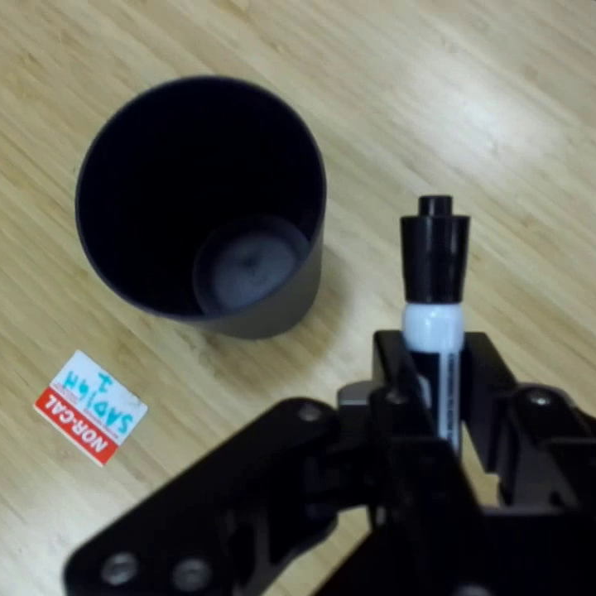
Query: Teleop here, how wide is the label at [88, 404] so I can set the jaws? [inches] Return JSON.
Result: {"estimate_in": 2.0}
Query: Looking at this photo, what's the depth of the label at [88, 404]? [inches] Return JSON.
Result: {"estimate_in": 12.5}
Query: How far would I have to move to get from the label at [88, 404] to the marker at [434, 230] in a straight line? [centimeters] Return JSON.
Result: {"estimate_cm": 23.6}
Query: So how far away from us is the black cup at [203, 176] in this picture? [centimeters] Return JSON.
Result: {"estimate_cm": 27.1}
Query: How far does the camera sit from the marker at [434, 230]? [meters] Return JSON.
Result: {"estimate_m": 0.152}
